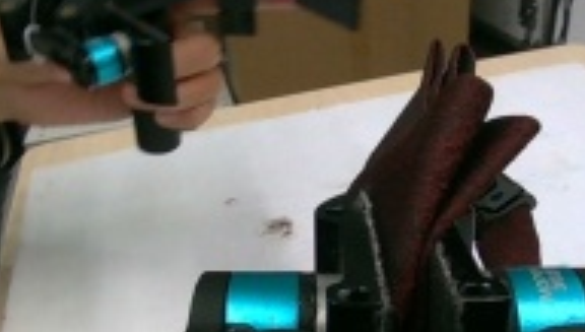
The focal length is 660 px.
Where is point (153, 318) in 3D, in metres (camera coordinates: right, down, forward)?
(-0.076, 0.084, 0.361)

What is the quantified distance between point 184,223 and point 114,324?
3.97 inches

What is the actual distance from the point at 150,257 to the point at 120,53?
0.215 m

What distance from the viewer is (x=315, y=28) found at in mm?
1987

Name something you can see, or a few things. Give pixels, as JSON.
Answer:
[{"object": "folded cloth", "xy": [443, 162]}]

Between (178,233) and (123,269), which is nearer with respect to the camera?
(123,269)

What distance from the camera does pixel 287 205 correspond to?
0.453 metres

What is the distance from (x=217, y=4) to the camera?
30.9 centimetres

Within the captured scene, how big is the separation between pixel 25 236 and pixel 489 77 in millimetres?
417

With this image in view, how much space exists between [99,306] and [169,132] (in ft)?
0.394

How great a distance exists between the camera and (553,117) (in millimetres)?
532

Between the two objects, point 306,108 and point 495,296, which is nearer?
point 495,296

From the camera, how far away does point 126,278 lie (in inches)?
15.71

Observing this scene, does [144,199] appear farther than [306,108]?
No

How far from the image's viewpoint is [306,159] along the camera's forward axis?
512mm

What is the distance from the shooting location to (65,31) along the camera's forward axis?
0.771 ft

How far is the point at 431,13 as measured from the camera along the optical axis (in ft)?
6.707

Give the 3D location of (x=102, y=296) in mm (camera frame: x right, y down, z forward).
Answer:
(-111, 77, 385)
